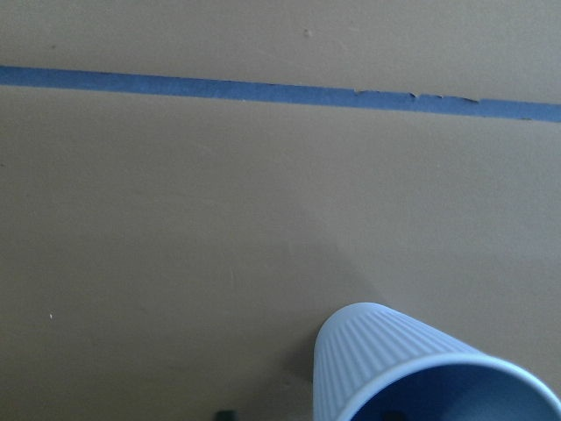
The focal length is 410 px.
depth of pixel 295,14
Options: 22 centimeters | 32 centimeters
22 centimeters
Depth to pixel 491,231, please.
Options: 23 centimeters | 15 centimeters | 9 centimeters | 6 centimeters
23 centimeters
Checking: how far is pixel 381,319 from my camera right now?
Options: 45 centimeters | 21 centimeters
21 centimeters
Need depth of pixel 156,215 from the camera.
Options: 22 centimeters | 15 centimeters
22 centimeters
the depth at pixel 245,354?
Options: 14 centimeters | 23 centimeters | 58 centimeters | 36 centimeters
23 centimeters
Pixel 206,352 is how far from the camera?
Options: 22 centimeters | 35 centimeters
22 centimeters
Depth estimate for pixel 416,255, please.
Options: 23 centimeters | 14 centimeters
23 centimeters
